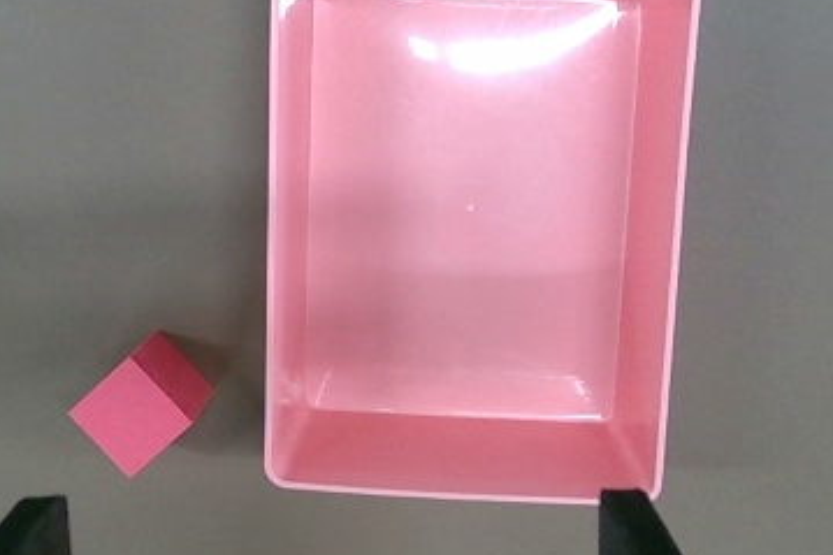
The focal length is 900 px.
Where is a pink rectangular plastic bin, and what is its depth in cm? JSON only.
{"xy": [479, 112], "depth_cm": 60.5}
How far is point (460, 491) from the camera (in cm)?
54.3
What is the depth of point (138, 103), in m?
0.62
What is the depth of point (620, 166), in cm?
60.4
